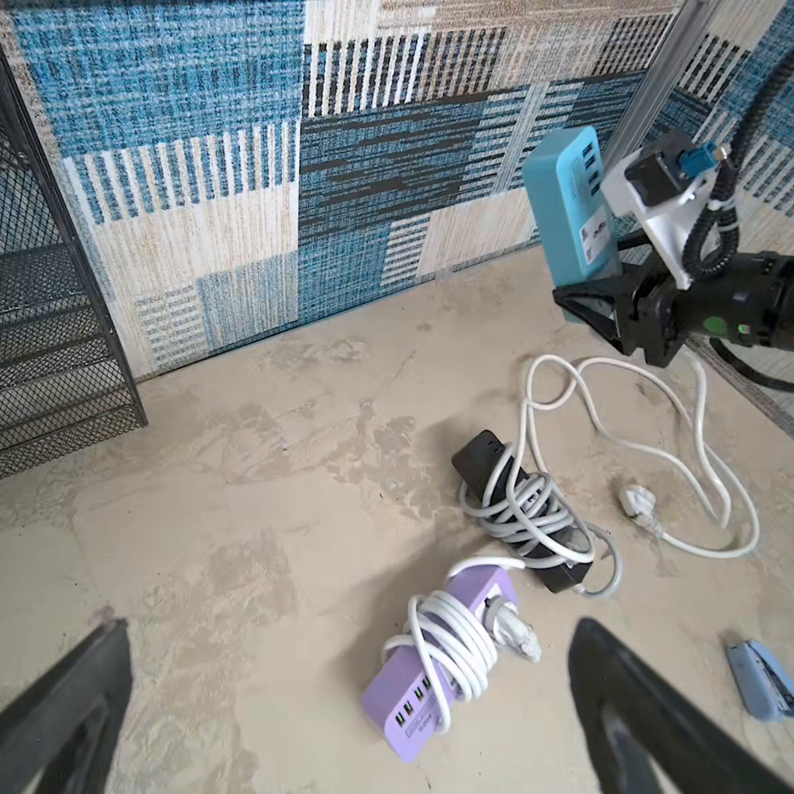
Question: need to line the fingers up with the black adapter located at (481, 453), which way, left or right?
Answer: Right

Question: How far forward of the tool tip is the purple power strip located at (401, 706), along the tool axis?
Answer: 13.2 centimeters

Question: Looking at the gripper, is the purple power strip located at (401, 706) off to its left or its right?
Answer: Right

Question: in gripper frame, up/down to the purple power strip located at (401, 706)?
Answer: Down: 26.1 centimeters

Question: Given the gripper's current pointing direction, how far ahead of the fingertips is the black adapter located at (481, 453)?
Answer: 31.9 centimeters

